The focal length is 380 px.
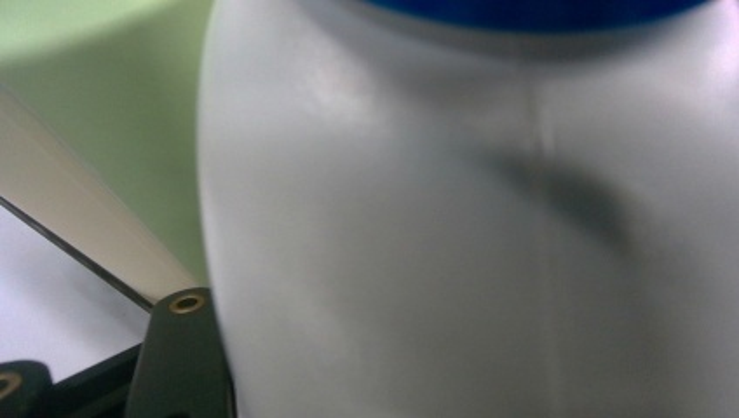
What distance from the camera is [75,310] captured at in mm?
219

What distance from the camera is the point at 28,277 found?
0.751ft

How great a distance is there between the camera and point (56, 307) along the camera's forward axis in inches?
8.66

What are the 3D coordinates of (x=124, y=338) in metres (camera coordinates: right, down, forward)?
(-0.138, 0.074, 0.212)

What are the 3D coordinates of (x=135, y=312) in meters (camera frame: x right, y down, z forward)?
(-0.137, 0.061, 0.220)

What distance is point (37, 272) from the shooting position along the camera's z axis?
0.23 metres

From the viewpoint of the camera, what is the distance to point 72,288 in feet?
0.74

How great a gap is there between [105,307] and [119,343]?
0.03 metres

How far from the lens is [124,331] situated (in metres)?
0.21

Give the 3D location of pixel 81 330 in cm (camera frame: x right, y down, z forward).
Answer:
(-16.4, 6.9, 21.4)

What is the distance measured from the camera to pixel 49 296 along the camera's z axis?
223 mm

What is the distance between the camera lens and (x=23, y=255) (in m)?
0.24

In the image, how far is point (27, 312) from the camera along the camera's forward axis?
21.8 cm
